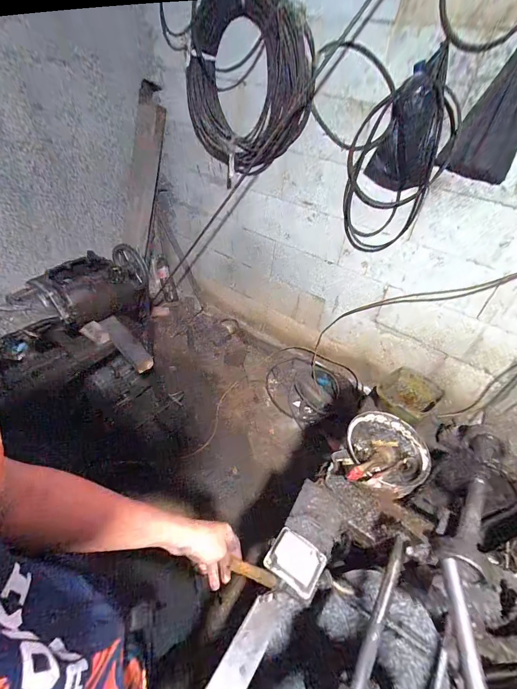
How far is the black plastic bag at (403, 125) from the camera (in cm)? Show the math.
Endpoints: (447, 43), (387, 190)
Real size ≈ 50.5 cm
Size in pixels = sqrt((447 - 387)^2 + (190 - 43)^2) = 159 px
Focal length ≈ 330 px
Distance = focal length * real size / size in pixels = 330 * 50.5 / 159 = 104.8 cm
